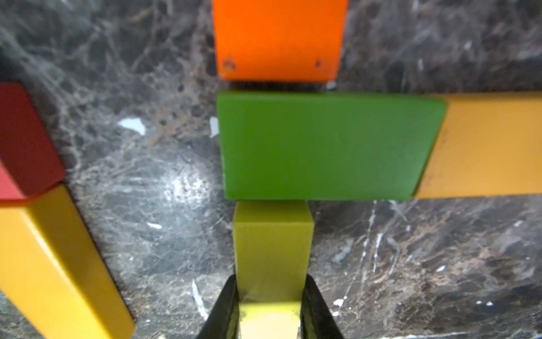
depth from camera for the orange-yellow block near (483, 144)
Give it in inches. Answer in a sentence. Relative to the camera, the orange-yellow block near (483, 144) sits at a depth of 2.2 in.
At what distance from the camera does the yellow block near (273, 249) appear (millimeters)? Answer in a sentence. The yellow block near (273, 249) is at a depth of 69 mm.
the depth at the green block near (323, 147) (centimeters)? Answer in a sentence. The z-distance from the camera to the green block near (323, 147) is 5.4 cm.
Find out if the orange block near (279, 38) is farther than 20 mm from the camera yes
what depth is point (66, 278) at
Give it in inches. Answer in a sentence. Seen from the camera, point (66, 278) lies at a depth of 2.9 in.
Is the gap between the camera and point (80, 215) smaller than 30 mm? no
